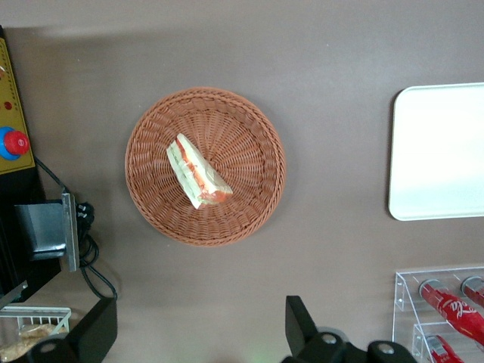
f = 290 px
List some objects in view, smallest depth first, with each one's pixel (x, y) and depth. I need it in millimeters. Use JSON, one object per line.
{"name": "wrapped sandwich", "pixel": [200, 182], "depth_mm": 479}
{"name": "red soda bottle", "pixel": [460, 314], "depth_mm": 539}
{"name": "brown wicker basket", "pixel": [235, 137], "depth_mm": 560}
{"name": "white tray", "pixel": [437, 169], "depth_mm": 587}
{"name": "wrapped sandwich", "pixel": [29, 335], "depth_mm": 630}
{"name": "clear plastic bin", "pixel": [414, 320], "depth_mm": 666}
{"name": "white plastic basket", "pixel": [13, 318], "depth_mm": 672}

